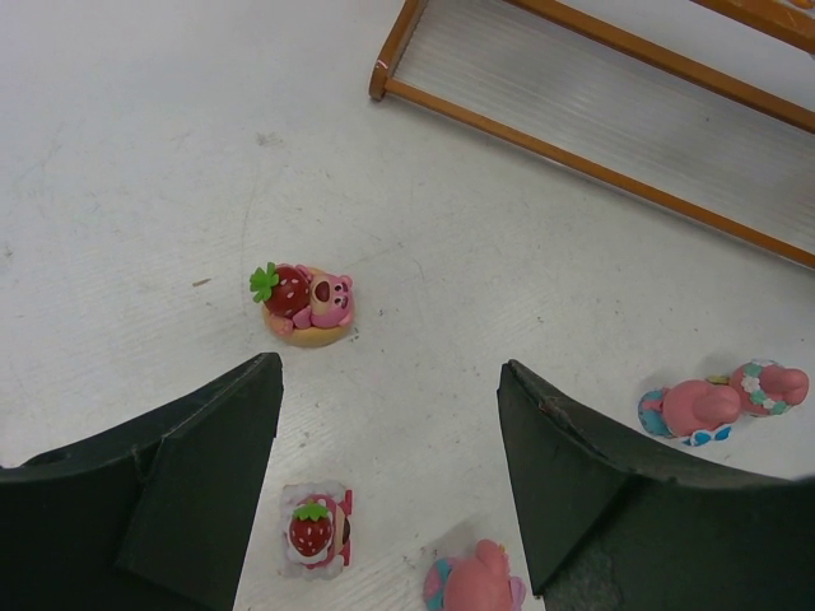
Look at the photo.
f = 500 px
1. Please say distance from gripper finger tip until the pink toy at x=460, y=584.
18 centimetres in a straight line.
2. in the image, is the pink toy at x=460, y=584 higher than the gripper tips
No.
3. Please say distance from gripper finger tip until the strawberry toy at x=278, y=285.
17 centimetres in a straight line.
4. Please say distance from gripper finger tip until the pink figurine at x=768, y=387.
32 centimetres in a straight line.
